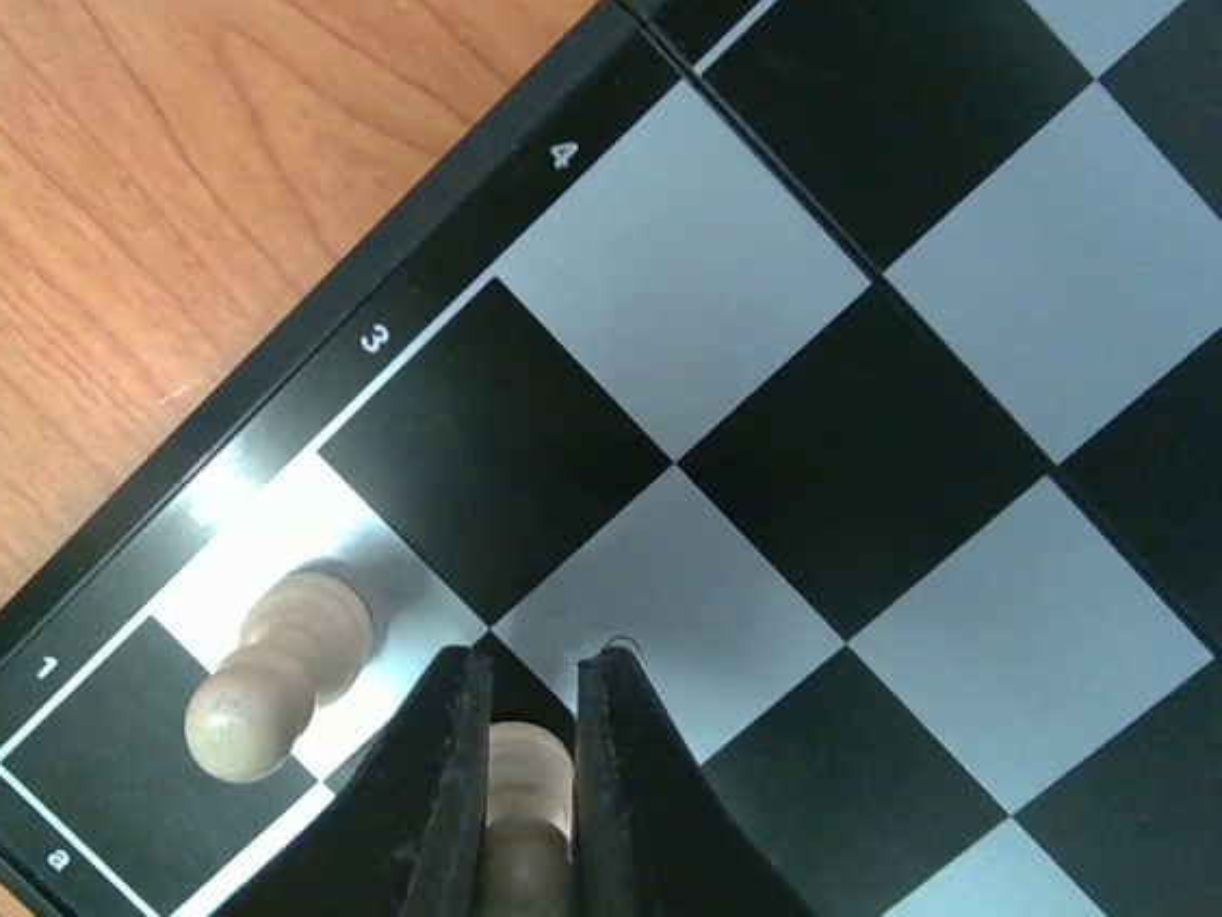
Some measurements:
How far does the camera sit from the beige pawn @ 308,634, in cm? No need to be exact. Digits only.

10

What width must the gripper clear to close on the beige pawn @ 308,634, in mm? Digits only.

11

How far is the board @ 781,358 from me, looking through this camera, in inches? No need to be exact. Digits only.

4

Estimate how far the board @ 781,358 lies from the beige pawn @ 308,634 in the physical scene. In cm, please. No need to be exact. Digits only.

6

